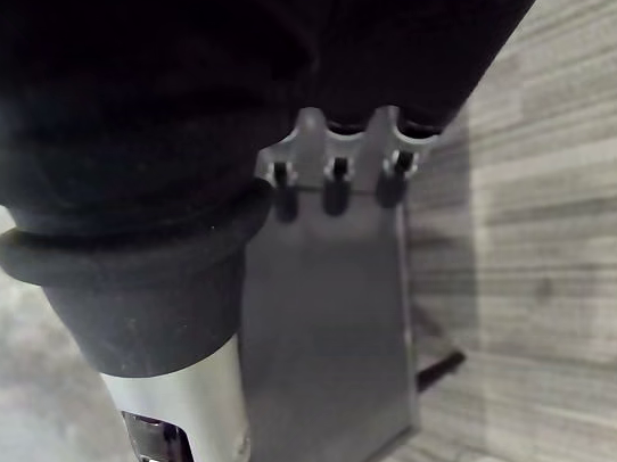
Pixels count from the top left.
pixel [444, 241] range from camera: 68 centimeters
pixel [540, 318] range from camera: 56 centimeters
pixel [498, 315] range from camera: 61 centimeters
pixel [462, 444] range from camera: 67 centimeters
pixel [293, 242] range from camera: 36 centimeters
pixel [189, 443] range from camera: 7 centimeters
